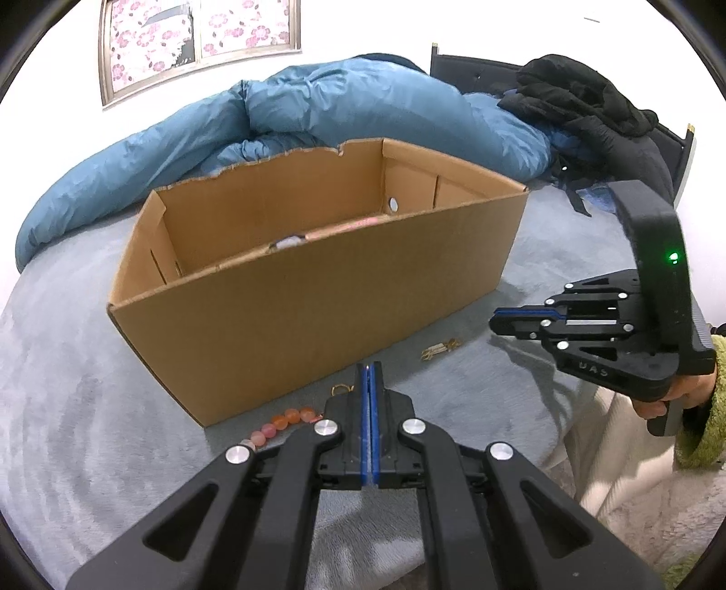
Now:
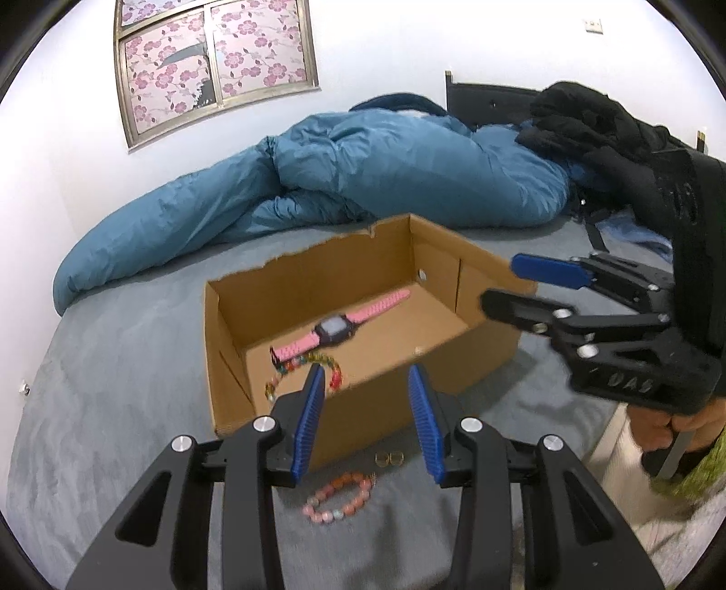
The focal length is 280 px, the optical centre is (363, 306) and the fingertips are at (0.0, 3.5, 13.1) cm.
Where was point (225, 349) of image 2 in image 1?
[162, 257]
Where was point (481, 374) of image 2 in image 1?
[460, 305]
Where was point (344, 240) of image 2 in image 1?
[308, 153]
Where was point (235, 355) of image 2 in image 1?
[174, 268]
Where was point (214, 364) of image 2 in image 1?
[137, 253]
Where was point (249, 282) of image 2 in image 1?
[200, 191]
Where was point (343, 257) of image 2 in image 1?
[307, 172]
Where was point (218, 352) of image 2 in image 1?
[148, 249]
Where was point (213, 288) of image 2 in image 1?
[160, 198]
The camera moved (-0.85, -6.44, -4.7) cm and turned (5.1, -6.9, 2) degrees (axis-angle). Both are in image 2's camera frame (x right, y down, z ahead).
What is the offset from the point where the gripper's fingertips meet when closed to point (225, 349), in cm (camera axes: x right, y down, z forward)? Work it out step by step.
In image 1: (162, 257)
Lens distortion: too large to triangulate
Depth by eye ≈ 27.2 cm
Right of the camera ≈ -14.8 cm
Down from the camera ≈ 4.6 cm
From the fingertips = (right, down, depth) − fingertips = (-14.8, 4.6, 27.2) − (0.0, 3.5, 13.1) = (-14.8, 1.1, 14.1) cm
Is that point where the fingertips would close? no
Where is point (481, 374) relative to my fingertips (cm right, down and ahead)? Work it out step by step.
In image 1: (460, 305)
Lens distortion: too large to triangulate
Depth by eye ≈ 26.9 cm
Right of the camera ≈ 12.4 cm
Down from the camera ≈ 7.2 cm
From the fingertips = (right, down, depth) − fingertips = (12.4, 7.2, 26.9) − (0.0, 3.5, 13.1) = (12.4, 3.7, 13.8) cm
Is that point where the fingertips would close? no
